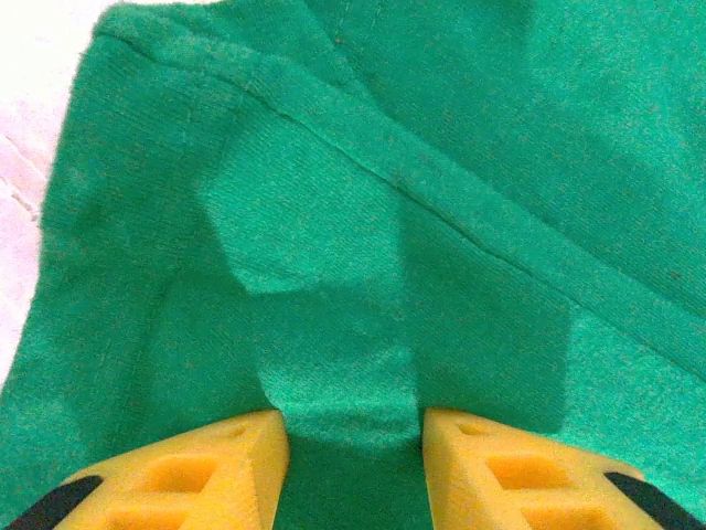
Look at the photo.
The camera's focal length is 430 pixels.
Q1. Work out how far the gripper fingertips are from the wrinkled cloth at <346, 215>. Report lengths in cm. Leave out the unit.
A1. 4.6

